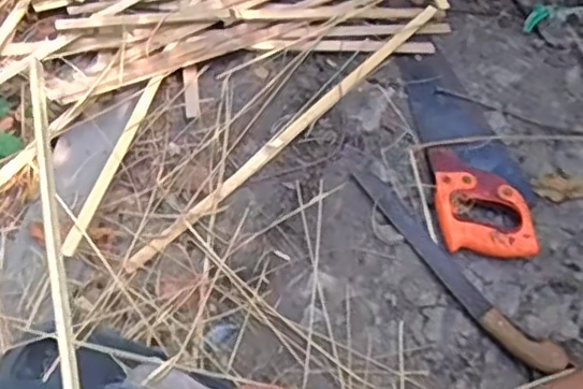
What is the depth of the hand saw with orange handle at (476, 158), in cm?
93.3
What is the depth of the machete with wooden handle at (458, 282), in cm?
83.8
